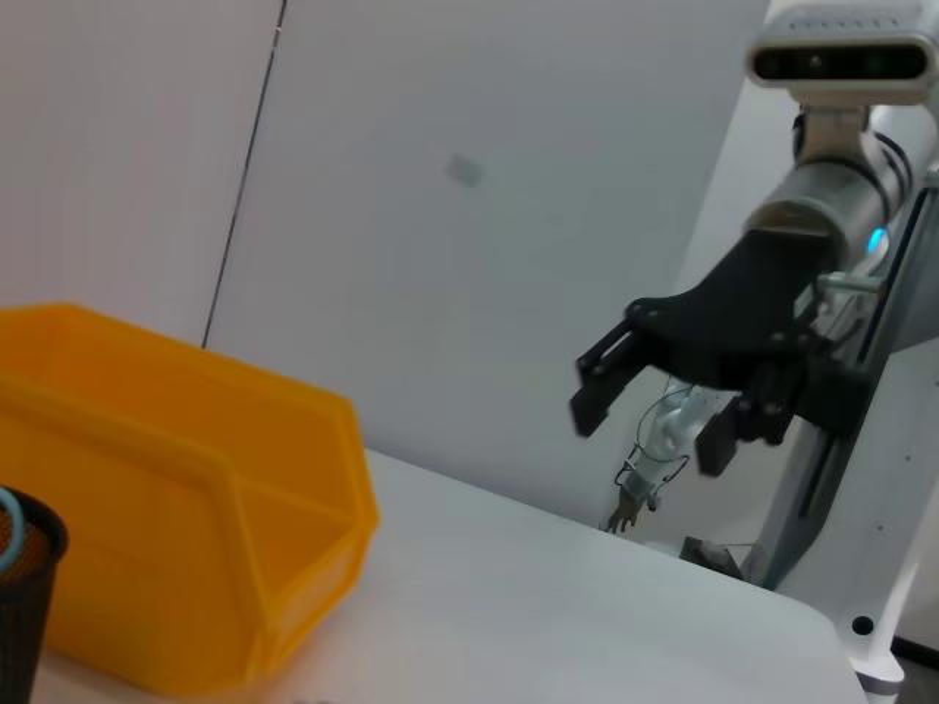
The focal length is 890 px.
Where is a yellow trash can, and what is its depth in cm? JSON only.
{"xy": [203, 477], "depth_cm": 36.0}
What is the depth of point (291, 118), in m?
0.817
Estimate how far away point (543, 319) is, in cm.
79.8
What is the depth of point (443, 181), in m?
0.799
